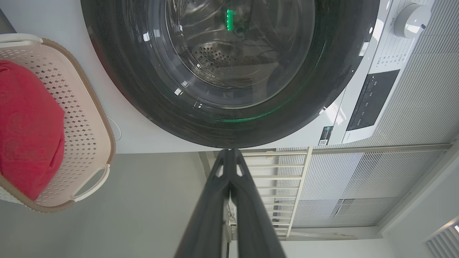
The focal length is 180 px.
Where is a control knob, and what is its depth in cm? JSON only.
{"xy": [410, 19], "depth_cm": 29.5}
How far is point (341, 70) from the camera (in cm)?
31.4
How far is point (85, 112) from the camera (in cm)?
39.5
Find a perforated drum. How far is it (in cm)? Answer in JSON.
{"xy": [214, 57], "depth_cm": 38.3}
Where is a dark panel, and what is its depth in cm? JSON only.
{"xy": [372, 96], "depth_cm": 40.6}
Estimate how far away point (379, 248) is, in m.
2.058
